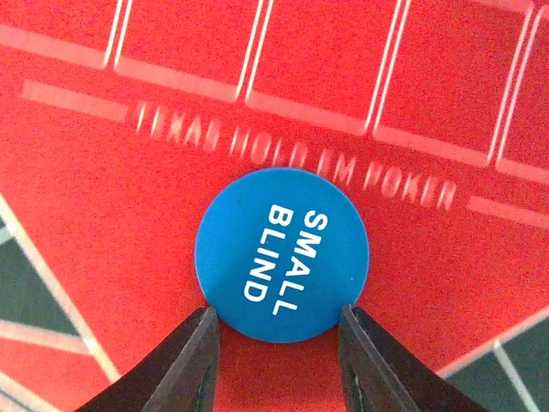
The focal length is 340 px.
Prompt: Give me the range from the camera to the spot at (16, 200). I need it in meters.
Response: Close to 0.091 m.

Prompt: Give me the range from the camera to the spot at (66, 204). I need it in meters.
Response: Close to 0.092 m.

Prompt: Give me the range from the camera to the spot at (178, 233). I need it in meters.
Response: Close to 0.093 m.

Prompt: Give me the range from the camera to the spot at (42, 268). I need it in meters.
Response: Close to 0.092 m.

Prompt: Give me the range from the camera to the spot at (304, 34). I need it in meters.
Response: Close to 0.091 m.

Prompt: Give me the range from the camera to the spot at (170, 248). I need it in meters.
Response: Close to 0.093 m.

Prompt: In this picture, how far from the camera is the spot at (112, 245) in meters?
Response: The depth is 0.093 m.

